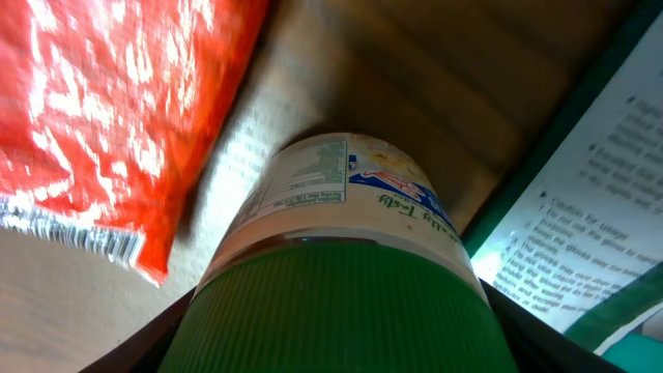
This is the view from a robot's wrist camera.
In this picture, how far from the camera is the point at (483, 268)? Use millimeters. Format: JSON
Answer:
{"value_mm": 120}
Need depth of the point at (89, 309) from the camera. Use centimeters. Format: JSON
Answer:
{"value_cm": 16}
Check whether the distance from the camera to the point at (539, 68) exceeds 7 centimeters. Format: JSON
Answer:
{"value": true}
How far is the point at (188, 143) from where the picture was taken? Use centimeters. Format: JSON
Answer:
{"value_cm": 9}
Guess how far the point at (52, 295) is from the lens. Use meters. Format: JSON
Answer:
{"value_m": 0.16}
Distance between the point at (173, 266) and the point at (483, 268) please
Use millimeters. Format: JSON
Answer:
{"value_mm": 124}
